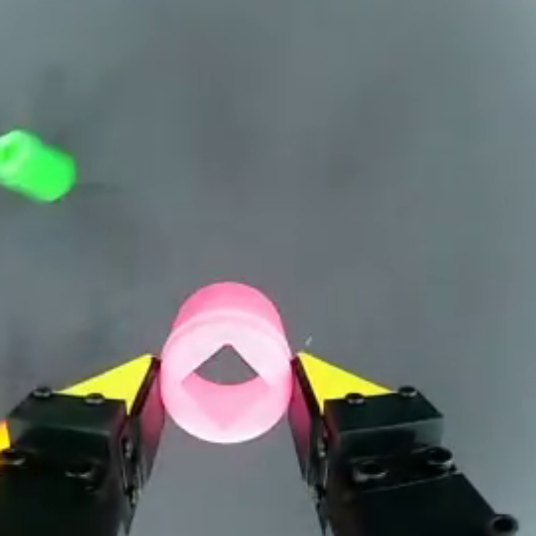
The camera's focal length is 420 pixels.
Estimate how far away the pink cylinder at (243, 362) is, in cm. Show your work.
True size: about 3.4 cm
Opposite edges: (161, 362), (288, 362)
Apparent size = 288 - 161 = 127 px
Distance = focal length * true size / apparent size = 420 * 3.4 / 127 = 11.2 cm
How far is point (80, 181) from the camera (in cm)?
23.6
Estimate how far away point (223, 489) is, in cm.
21.0
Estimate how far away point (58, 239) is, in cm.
23.1
